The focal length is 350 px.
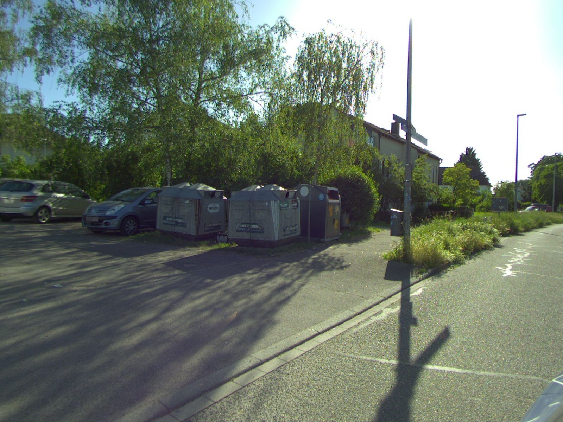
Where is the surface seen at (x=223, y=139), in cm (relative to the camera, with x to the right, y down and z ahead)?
(-258, -309, 1559)

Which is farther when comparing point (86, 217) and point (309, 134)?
point (309, 134)

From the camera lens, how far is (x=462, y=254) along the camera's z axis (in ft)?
30.7

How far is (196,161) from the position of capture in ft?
47.8

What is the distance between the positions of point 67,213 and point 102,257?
8849 millimetres

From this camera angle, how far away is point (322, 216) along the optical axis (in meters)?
10.8

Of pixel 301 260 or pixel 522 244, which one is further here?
pixel 522 244

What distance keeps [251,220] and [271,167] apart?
7.06m

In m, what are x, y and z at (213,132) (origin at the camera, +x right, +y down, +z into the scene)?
(-2.77, -3.06, 14.12)

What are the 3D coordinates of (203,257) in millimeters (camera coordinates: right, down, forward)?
(-1656, 943, 7440)

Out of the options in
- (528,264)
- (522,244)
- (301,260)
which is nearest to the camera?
(301,260)

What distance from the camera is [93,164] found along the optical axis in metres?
14.4

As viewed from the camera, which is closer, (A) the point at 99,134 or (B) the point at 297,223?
(B) the point at 297,223

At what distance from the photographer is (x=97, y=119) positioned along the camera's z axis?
13966mm

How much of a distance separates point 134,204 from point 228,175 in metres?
4.94

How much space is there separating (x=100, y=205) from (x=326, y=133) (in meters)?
8.19

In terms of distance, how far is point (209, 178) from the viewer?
47.2ft

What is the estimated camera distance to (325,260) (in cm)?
791

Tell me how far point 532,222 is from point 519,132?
7.22 metres

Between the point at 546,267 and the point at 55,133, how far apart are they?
17685 millimetres

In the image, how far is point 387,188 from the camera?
2473 cm

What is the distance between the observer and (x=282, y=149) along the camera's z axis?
56.3 ft

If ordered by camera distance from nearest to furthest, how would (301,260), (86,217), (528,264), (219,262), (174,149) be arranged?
1. (219,262)
2. (301,260)
3. (528,264)
4. (86,217)
5. (174,149)
